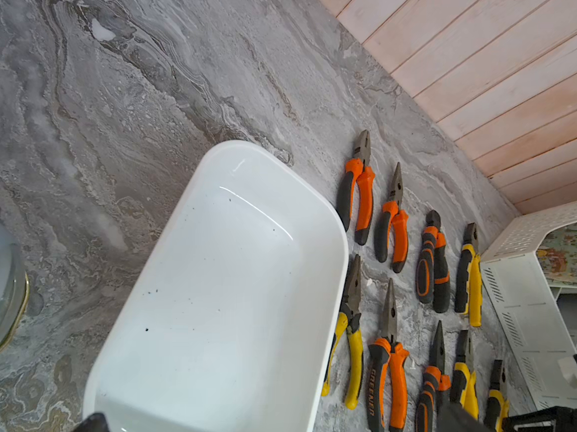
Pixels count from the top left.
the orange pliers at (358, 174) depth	17.1 in
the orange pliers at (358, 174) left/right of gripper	Right
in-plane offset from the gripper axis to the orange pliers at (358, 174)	Right 4.3 in, down 1.8 in
